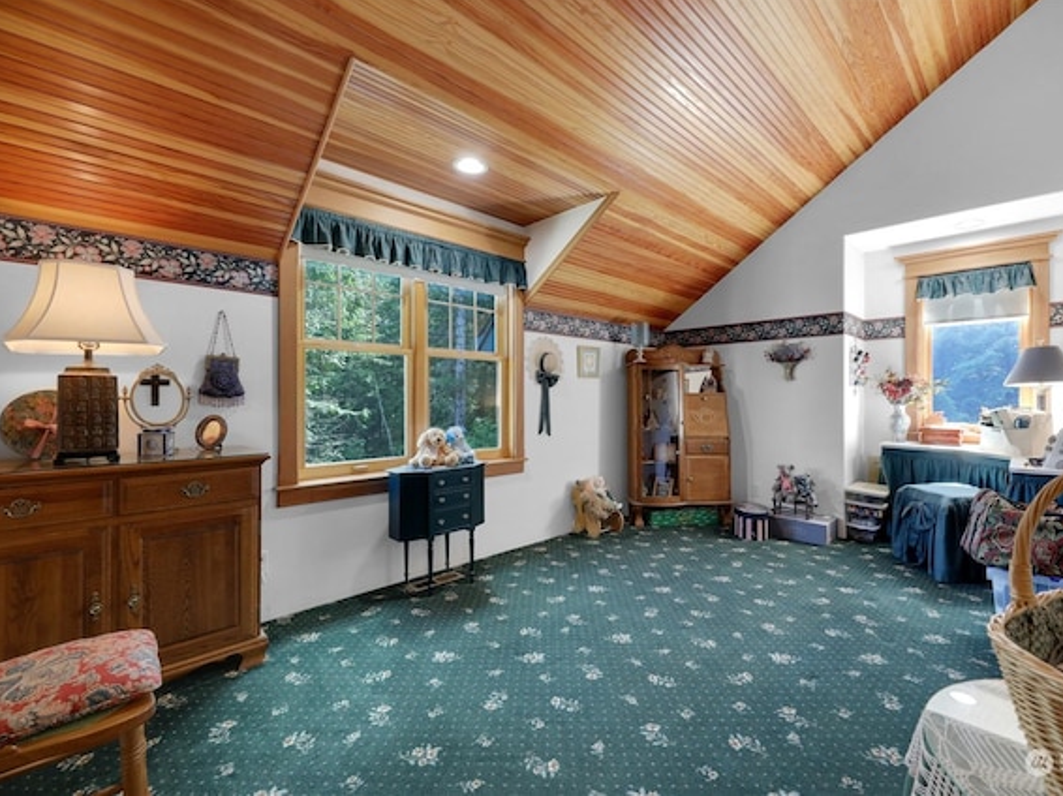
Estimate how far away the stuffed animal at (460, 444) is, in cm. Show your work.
Endpoints: (450, 426), (468, 464)
Physical size ≈ 28.7 cm
Apparent size = √((468 − 450)² + (464 − 426)²) = 42 px
Focal length ≈ 500 px
Depth = focal length × physical size ÷ apparent size = 500 × 28.7 ÷ 42 = 341.7 cm
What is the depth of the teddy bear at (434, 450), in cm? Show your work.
Endpoints: (409, 462), (459, 461)
Physical size ≈ 32.8 cm
Apparent size = √((459 − 409)² + (462 − 461)²) = 50 px
Depth = focal length × physical size ÷ apparent size = 500 × 32.8 ÷ 50 = 328.0 cm
